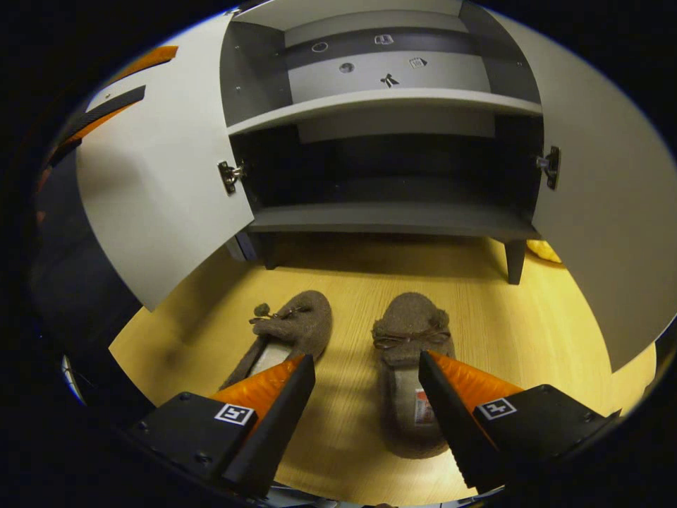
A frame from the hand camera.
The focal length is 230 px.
The yellow wooden floor at (541, 317) has a depth from the camera of 0.213 meters.
From the viewpoint of this photo, the grey-and-white shoe cabinet at (393, 219) is 0.306 meters away.
The image puts the point at (234, 276) at a depth of 0.469 meters.
The point at (441, 407) is at a depth of 0.080 meters.
Seen from the camera, the point at (429, 276) lies at a depth of 0.357 meters.
